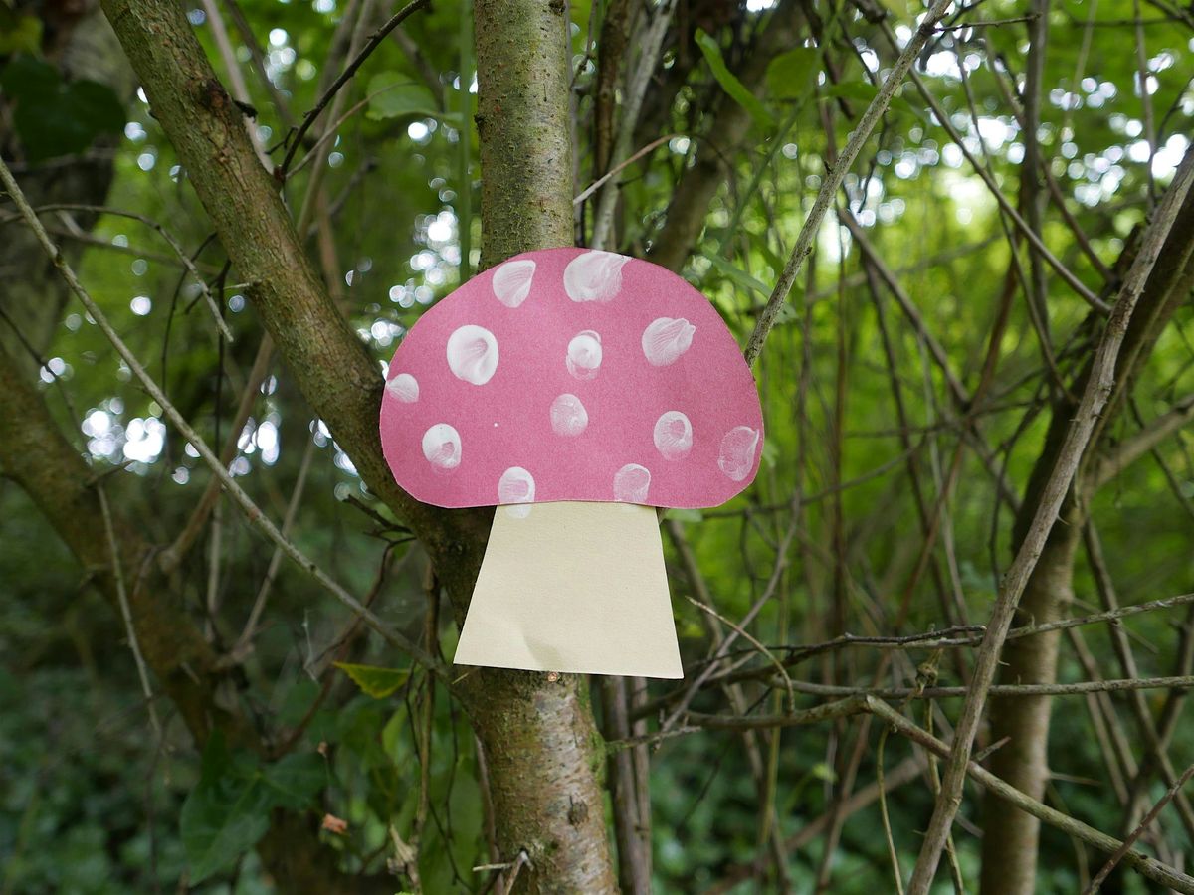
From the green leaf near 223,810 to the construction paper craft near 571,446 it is 36.6 centimetres.
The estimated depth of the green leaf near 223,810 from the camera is 62.1 centimetres.
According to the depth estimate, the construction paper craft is 42.7 centimetres from the camera.
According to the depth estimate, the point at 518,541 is 42.4 centimetres from the camera.
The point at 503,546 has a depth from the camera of 42.3 centimetres.
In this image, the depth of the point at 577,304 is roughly 42.9 centimetres.
